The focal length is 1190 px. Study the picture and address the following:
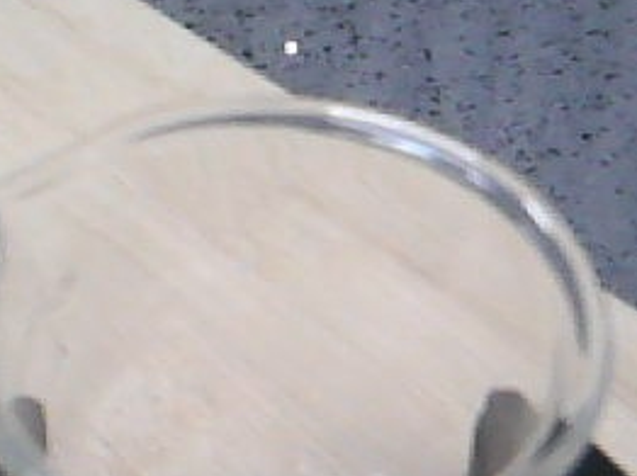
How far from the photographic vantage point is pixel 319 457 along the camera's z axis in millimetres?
133

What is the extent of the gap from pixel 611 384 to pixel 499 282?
6.6 centimetres

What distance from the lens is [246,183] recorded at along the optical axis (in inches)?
4.43

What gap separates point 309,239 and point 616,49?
166mm

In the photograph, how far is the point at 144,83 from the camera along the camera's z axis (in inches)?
8.29

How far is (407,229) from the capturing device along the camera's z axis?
0.362 feet

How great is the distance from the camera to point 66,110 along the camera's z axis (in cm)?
20.4

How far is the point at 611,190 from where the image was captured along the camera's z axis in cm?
22.9

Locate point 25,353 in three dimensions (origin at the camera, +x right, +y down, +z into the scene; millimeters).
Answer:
(-26, 10, 104)

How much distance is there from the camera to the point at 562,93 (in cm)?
24.8

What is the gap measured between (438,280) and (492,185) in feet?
0.03

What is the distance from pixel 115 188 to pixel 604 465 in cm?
4.8

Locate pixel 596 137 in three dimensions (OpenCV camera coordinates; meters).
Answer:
(0.056, -0.020, 0.240)

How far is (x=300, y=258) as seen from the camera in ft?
0.38

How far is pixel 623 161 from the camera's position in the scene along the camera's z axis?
0.23 metres

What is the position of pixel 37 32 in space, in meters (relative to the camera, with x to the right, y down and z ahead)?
(-0.052, -0.038, 0.218)

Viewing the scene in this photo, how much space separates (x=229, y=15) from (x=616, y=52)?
0.08 m
